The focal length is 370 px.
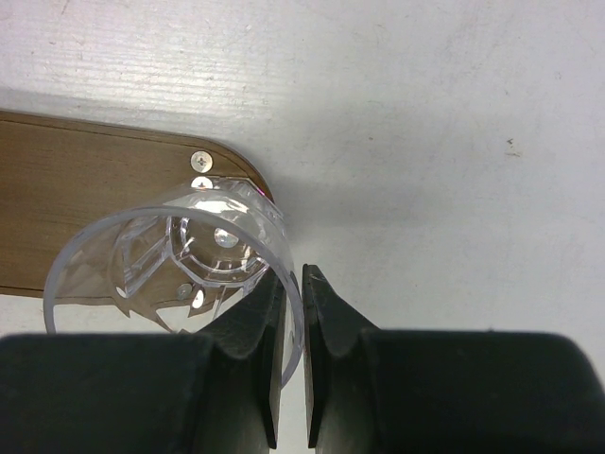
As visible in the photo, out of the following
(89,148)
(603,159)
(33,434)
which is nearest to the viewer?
(33,434)

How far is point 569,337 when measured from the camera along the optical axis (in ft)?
0.889

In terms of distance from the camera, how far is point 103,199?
19.5 centimetres

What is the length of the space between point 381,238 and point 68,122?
0.613ft

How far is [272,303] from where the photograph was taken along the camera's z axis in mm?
101

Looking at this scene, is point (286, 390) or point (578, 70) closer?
point (578, 70)

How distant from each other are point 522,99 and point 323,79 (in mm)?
121

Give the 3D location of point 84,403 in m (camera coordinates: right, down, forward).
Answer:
(-0.017, 0.014, 0.030)

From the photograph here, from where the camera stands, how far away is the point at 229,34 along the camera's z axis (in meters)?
0.201

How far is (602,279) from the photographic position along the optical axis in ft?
0.850

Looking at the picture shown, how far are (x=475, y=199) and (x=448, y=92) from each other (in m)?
0.069

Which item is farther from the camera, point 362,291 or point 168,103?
point 362,291

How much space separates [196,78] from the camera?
20.6cm

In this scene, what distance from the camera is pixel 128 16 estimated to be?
196 mm

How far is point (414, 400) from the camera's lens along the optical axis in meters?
0.030

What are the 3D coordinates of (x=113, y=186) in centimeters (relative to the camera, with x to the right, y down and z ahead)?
(-9.8, -2.0, 19.4)

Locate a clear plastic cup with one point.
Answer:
[180, 265]

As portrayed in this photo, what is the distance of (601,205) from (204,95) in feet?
0.862
